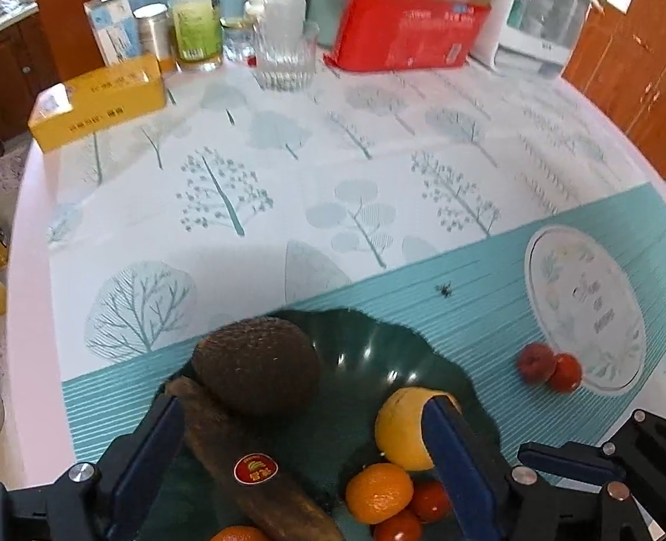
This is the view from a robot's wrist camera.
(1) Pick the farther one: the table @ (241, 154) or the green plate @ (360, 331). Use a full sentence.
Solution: Of the table @ (241, 154) and the green plate @ (360, 331), the more distant from the viewpoint is the table.
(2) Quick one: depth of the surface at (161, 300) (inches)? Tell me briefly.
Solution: The depth of the surface at (161, 300) is 10.2 in.
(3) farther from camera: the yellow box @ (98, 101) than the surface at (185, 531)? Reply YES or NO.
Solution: YES
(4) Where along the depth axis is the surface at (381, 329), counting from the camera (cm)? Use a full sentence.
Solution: Seen from the camera, the surface at (381, 329) lies at a depth of 24.5 cm.
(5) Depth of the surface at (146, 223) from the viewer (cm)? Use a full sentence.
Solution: The distance from the camera to the surface at (146, 223) is 29.5 cm.
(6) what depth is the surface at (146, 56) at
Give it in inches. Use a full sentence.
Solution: The surface at (146, 56) has a depth from the camera of 15.6 in.
